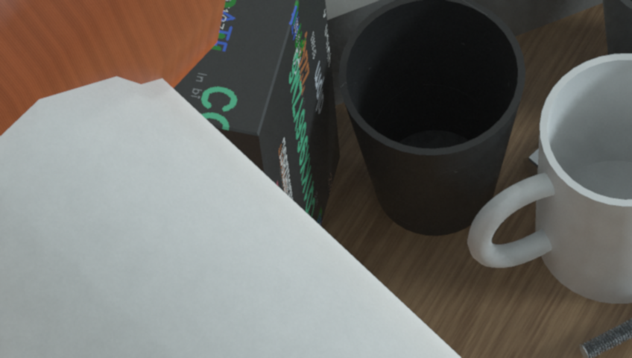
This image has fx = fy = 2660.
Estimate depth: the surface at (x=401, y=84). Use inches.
Approx. 45.6 inches.
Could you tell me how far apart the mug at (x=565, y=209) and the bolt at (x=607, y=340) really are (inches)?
Approx. 2.7 inches.
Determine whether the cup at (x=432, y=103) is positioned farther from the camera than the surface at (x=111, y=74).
Yes.
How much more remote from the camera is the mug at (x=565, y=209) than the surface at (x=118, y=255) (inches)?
Approx. 24.2 inches.
